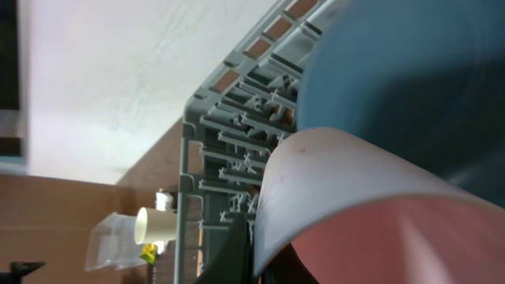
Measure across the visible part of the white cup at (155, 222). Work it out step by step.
Real span ≈ 6.7 cm
Endpoints: (155, 209), (155, 241)
Apparent span = 241 − 209 = 32 px
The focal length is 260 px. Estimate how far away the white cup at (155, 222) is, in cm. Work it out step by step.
Depth = focal length × real span / apparent span = 260 × 6.7 / 32 = 54.4 cm
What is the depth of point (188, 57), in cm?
55.0
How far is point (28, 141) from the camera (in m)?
0.860
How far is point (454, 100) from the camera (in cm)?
13.6
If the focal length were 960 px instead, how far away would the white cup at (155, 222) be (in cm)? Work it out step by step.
Depth = focal length × real span / apparent span = 960 × 6.7 / 32 = 201.0 cm
